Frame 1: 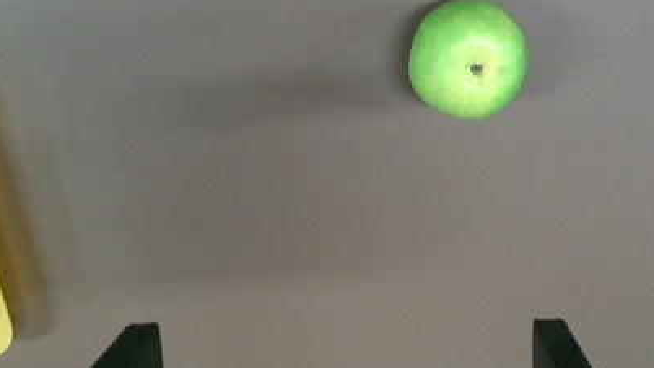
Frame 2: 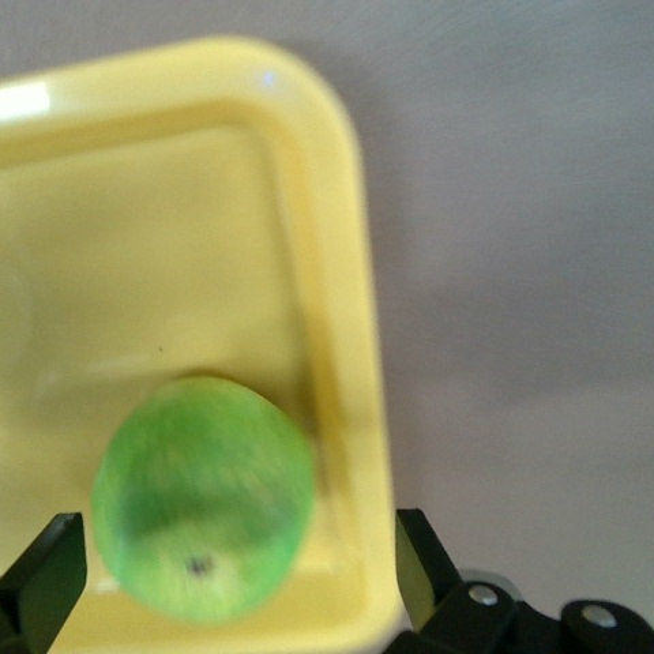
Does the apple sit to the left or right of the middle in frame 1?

Right

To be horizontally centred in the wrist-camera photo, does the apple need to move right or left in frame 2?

Right

